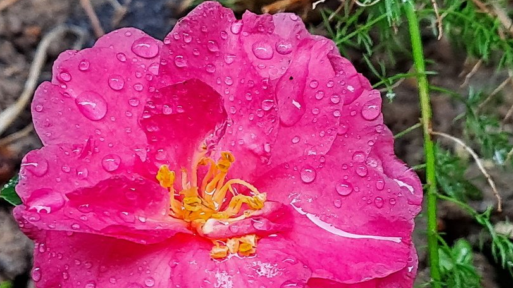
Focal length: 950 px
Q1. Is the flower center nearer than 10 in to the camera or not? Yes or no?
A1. yes

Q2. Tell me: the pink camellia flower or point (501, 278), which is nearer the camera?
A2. pink camellia flower

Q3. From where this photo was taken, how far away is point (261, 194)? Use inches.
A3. 6.9

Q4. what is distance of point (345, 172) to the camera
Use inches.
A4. 6.7

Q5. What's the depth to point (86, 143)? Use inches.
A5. 6.5

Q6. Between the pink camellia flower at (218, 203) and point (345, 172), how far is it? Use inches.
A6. 1.0

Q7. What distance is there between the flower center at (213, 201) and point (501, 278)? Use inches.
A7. 3.9

